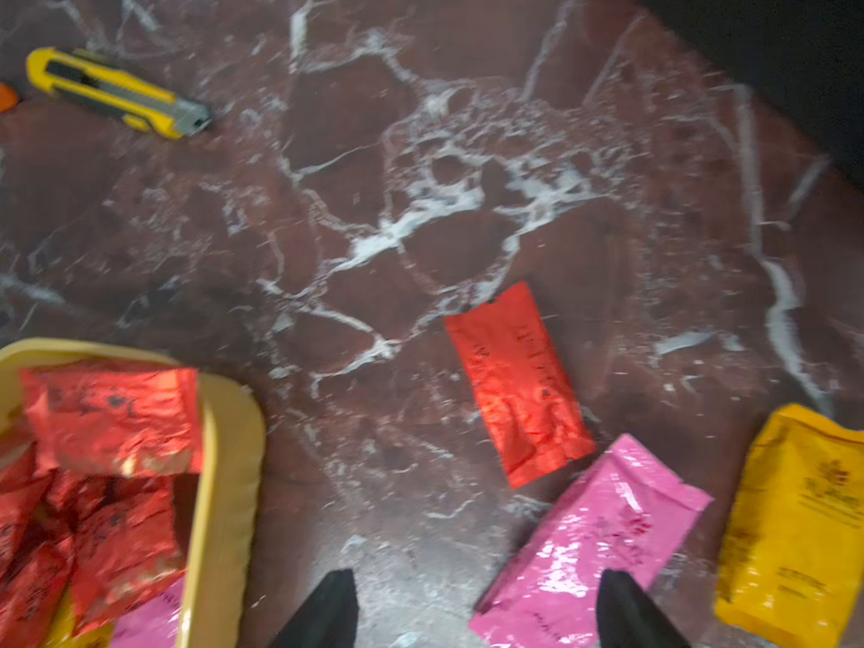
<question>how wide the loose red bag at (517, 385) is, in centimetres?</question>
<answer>5.4 centimetres</answer>
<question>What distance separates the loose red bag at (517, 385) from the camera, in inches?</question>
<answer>9.3 inches</answer>
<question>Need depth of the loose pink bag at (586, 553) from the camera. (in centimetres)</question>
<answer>21.4 centimetres</answer>
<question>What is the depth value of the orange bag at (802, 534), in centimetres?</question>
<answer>20.5 centimetres</answer>
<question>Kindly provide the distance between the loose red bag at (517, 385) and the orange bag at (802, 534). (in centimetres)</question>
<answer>15.5 centimetres</answer>
